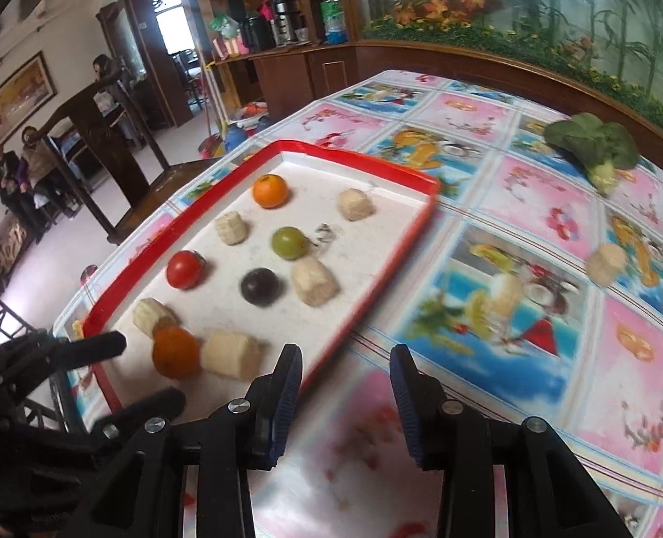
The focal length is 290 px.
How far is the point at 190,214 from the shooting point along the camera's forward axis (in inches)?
10.19

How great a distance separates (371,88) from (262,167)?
11.46 inches

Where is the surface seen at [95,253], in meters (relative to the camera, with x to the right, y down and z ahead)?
(-1.803, -0.129, 1.649)

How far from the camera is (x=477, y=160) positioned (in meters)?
0.28

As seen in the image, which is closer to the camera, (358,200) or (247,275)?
(247,275)

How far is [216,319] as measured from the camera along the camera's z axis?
202 mm

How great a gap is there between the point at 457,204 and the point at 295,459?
0.24m

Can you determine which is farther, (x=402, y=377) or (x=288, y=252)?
(x=288, y=252)

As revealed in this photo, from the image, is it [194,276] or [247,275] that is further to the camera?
[194,276]

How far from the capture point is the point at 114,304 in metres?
0.22

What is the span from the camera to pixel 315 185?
282 millimetres

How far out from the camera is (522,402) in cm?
13.3

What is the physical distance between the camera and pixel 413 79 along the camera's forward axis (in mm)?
451

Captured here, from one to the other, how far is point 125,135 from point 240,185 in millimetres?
3876

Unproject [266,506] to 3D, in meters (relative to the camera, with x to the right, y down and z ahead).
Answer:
(-0.039, 0.135, 0.120)

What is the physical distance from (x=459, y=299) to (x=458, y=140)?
23.3cm

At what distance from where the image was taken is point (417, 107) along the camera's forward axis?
385 millimetres
